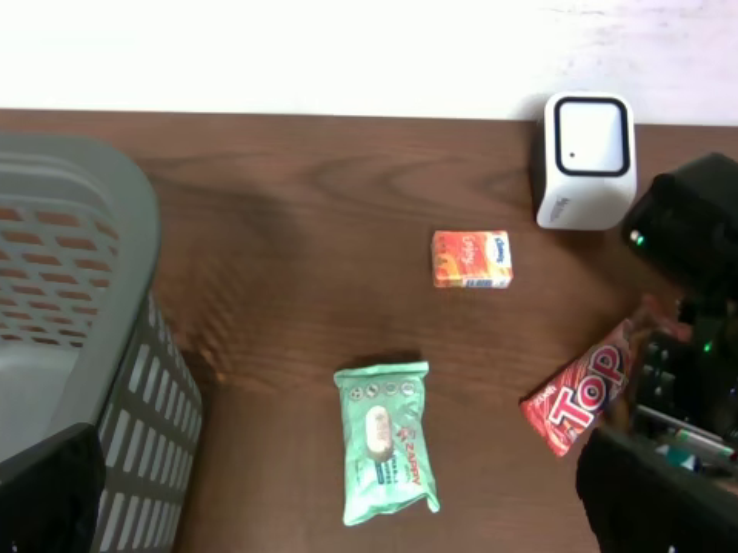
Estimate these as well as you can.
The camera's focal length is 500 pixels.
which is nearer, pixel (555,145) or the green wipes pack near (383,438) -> The green wipes pack near (383,438) is the nearer one.
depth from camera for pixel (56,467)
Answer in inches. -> Roughly 3.1 inches.
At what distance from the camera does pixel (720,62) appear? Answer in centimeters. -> Its depth is about 55.4 centimeters.
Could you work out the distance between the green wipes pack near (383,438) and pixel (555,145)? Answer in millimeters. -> 333 millimeters
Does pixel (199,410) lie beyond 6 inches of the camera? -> Yes.
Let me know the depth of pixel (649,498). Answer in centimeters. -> Around 7.9 centimeters.
